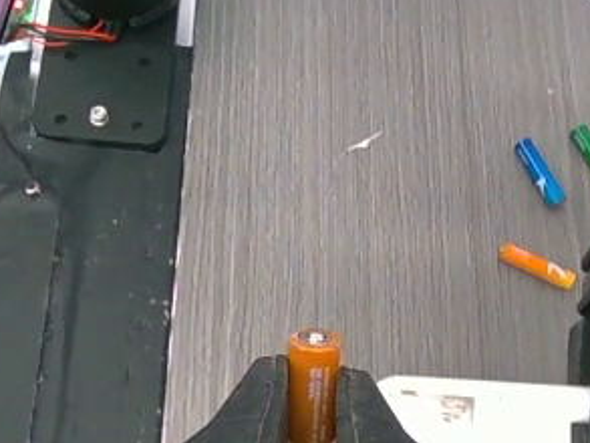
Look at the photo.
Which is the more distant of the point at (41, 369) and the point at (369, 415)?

the point at (41, 369)

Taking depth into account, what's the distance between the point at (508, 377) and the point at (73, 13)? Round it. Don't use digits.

thirty-one centimetres

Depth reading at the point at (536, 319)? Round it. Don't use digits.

forty-two centimetres

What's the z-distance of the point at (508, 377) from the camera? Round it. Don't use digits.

forty-one centimetres

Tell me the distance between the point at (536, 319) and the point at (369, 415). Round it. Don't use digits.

thirty-four centimetres

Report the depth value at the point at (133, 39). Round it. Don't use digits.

forty-five centimetres

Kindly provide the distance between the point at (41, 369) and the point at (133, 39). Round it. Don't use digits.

nineteen centimetres

